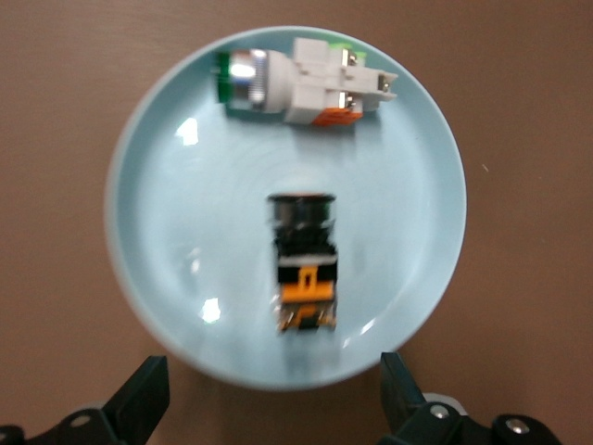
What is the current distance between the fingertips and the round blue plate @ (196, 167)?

10 centimetres

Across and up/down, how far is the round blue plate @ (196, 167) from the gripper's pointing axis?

4 centimetres left / 9 centimetres up

